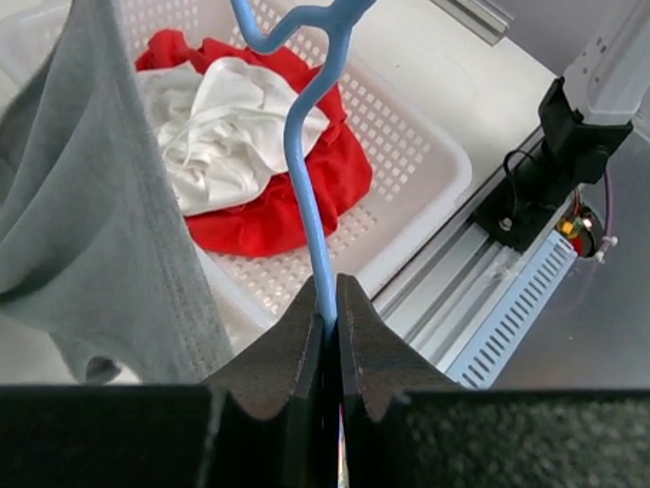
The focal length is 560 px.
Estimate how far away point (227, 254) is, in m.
0.493
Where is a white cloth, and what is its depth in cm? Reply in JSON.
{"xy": [218, 119], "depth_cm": 43.2}
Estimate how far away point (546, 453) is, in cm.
3.1
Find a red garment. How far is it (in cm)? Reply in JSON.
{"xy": [264, 226], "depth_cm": 50.4}
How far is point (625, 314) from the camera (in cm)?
60.1
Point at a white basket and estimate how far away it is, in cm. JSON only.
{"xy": [422, 171], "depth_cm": 52.8}
